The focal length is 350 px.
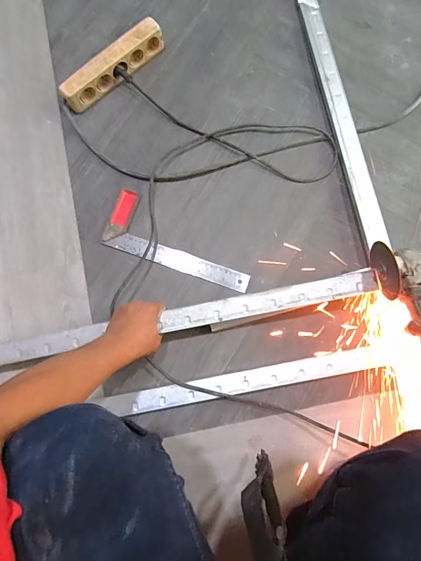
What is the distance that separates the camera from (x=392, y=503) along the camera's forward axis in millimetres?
305

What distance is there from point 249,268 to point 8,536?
55.3 cm

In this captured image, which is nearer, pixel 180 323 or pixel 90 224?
pixel 180 323

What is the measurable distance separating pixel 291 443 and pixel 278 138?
62.2 cm

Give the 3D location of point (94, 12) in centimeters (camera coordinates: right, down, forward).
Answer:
(-27.4, -63.4, 83.0)

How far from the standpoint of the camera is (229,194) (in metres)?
0.74

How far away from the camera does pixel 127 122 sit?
0.78 metres

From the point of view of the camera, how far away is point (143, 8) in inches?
32.54

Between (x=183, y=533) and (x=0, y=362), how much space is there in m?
0.49

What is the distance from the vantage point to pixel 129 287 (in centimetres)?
70.2

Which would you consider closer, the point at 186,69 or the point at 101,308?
the point at 101,308

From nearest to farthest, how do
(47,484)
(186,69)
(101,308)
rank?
(47,484) → (101,308) → (186,69)

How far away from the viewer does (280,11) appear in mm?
811

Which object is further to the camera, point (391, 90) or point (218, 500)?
point (391, 90)

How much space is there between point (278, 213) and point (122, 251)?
0.34m

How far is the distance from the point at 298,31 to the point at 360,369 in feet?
2.48

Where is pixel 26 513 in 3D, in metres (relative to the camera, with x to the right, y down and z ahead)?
(-0.139, 0.177, 0.265)

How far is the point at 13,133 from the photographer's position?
776mm

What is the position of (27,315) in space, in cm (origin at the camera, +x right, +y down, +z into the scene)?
(-37.4, 7.1, 71.7)

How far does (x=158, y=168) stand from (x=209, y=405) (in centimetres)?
48.9

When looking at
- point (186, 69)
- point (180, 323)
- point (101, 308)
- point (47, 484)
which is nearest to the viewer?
point (47, 484)

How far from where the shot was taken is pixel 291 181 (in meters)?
0.74

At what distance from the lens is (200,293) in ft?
2.36
